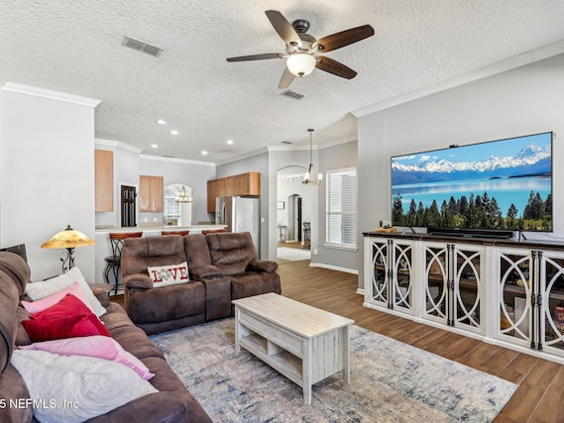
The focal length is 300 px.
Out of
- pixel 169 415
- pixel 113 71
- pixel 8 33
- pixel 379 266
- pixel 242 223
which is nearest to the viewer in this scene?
pixel 169 415

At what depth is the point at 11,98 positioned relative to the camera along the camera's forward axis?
369 cm

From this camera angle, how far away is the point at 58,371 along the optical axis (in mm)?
1075

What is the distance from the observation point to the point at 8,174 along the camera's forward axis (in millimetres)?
3651

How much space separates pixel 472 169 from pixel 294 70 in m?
2.38

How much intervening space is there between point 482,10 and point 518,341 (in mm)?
3010

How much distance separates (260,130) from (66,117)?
121 inches

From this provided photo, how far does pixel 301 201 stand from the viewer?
12.8 meters

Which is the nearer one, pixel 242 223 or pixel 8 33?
pixel 8 33

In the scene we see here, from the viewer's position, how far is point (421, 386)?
227 centimetres

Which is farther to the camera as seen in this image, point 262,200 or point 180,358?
point 262,200

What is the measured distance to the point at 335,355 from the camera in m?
2.29

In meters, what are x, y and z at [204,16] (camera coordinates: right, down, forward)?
(-0.63, -1.60, 2.42)

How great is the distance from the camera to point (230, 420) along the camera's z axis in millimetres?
1928

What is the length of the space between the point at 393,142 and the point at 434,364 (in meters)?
2.94

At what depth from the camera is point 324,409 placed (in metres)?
2.02

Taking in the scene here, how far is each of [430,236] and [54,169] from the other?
4.86 metres

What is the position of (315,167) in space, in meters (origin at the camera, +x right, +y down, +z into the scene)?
(0.84, -1.08, 7.28)

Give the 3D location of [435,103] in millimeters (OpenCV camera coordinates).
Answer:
(2012, -1414, 3827)

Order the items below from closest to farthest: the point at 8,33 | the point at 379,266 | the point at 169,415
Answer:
the point at 169,415
the point at 8,33
the point at 379,266

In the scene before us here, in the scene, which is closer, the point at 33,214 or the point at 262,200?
the point at 33,214

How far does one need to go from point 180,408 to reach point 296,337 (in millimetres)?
1150

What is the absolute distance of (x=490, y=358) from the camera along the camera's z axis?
2710 millimetres
